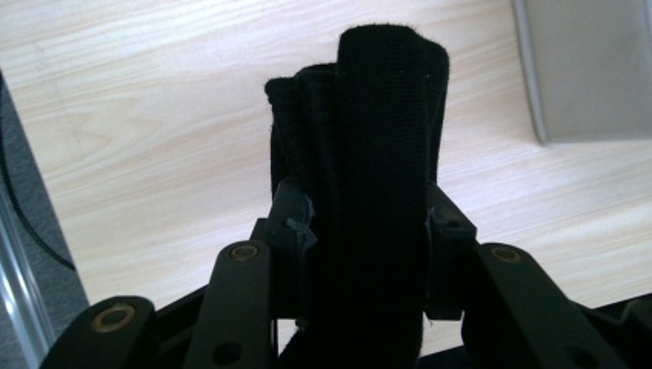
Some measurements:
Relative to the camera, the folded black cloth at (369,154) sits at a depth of 8.0 centimetres.
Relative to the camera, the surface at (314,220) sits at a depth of 8.8 centimetres.
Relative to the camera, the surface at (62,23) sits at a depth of 23.9 centimetres.
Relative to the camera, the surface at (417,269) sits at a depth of 8.3 centimetres.
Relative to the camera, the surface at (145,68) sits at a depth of 24.4 centimetres.
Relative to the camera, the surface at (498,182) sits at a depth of 25.8 centimetres.
